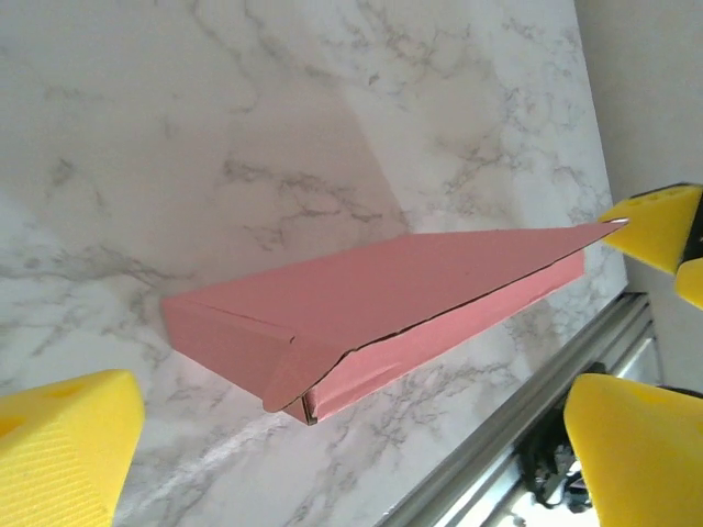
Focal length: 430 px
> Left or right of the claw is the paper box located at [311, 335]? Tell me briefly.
Going by the photo, left.
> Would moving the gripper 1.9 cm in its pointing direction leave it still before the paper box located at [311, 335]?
Yep
